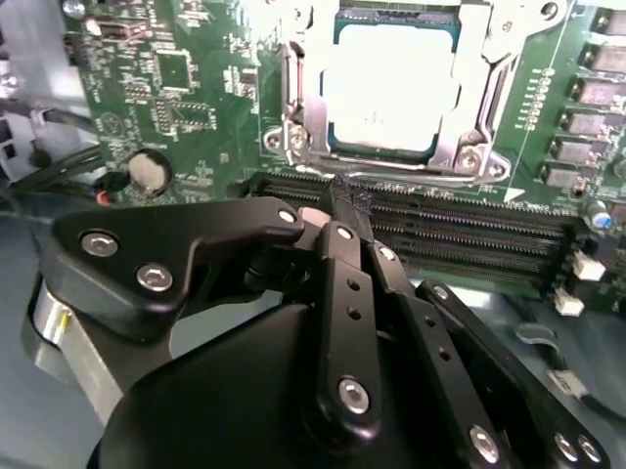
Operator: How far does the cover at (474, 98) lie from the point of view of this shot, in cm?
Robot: 13.7
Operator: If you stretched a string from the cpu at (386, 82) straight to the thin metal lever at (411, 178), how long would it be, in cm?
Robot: 4.2
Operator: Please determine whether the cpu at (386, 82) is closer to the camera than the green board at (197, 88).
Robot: Yes
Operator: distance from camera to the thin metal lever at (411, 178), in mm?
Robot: 163
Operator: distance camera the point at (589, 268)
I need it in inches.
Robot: 5.8
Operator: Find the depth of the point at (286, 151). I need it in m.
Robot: 0.171
